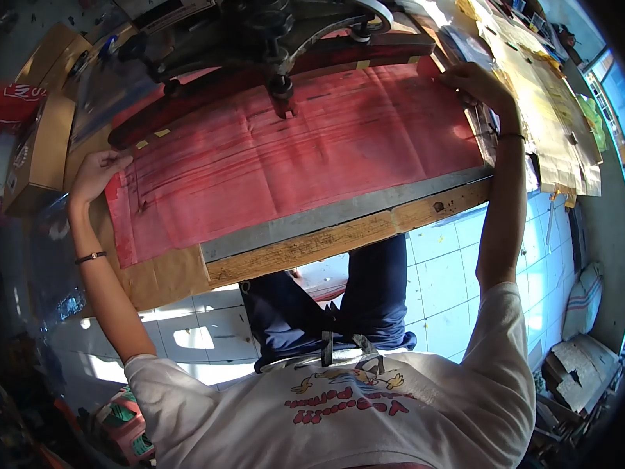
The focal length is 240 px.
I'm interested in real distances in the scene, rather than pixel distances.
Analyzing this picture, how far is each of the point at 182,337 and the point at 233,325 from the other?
0.335 metres

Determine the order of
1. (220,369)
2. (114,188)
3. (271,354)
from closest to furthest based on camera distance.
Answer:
(114,188) < (271,354) < (220,369)

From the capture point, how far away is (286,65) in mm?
166

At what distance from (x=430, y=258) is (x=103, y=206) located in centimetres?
129.1

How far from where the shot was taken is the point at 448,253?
1.125m

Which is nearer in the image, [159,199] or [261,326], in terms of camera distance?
[159,199]

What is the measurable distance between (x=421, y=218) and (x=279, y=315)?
0.377 m

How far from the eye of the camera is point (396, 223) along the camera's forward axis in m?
0.291

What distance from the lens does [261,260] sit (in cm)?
28.9

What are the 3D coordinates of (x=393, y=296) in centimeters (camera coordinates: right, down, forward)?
(16.1, 12.1, 44.3)

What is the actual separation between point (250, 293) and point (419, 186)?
0.440 metres

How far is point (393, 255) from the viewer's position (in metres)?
0.436

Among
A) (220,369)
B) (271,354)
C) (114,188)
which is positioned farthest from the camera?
(220,369)

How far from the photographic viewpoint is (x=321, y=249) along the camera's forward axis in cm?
29.0

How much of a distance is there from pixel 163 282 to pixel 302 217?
21.2 centimetres

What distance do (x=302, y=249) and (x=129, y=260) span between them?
26.2 centimetres

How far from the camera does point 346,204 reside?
0.291 metres

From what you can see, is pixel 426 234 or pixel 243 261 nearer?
pixel 243 261

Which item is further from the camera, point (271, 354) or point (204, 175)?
point (271, 354)

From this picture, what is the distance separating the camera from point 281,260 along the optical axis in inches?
11.34

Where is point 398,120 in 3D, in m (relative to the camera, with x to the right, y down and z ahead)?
(0.126, -0.160, 0.298)

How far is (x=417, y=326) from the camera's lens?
3.621ft

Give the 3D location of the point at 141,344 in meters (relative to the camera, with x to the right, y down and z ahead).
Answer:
(-0.241, 0.162, 0.254)
